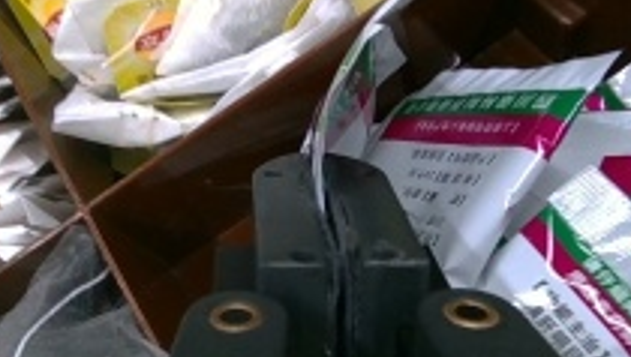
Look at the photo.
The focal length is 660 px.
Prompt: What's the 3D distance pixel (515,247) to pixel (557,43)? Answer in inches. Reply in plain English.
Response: The distance of pixel (515,247) from pixel (557,43) is about 3.1 inches.

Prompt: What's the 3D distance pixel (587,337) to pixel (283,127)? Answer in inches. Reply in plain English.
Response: The distance of pixel (587,337) from pixel (283,127) is about 3.0 inches.

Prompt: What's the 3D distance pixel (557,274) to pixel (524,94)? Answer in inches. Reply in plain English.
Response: The distance of pixel (557,274) from pixel (524,94) is about 1.6 inches.

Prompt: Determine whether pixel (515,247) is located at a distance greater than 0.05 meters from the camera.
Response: yes

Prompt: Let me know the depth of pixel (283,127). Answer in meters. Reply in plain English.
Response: From the viewpoint of this photo, pixel (283,127) is 0.150 meters away.

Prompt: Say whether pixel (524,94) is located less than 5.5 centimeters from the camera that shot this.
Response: no

